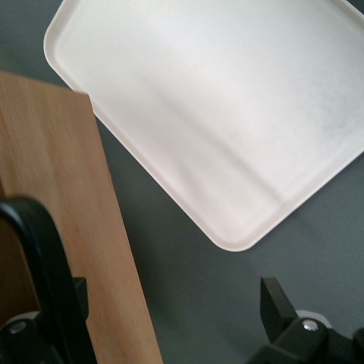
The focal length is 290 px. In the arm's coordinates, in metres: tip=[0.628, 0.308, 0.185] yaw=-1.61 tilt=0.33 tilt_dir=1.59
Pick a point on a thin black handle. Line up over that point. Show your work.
Thin black handle: at (35, 250)
Spot straight below the gripper: (238, 203)
Offset right in the picture ≈ -0.027 m
Offset up in the picture ≈ 0.036 m, after correcting for the viewing angle (in raw pixels, the point is below the landing spot)
Picture right, in the arm's axes = (cos(yaw), sin(yaw)) = (cos(-1.61), sin(-1.61)) = (-0.039, -0.999)
Picture up, in the arm's axes = (-sin(yaw), cos(yaw)) = (0.999, -0.039)
Move = offset right × picture right + offset up × picture up = -0.027 × (-0.039, -0.999) + 0.036 × (0.999, -0.039) = (0.037, 0.026) m
Target = tip + move = (0.628, 0.308) + (0.037, 0.026) = (0.665, 0.334) m
Distance to move = √(0.037² + 0.026²) = 0.045 m
Lined up before moving (within 0.02 m)? 0.045 ≥ 0.02, so no
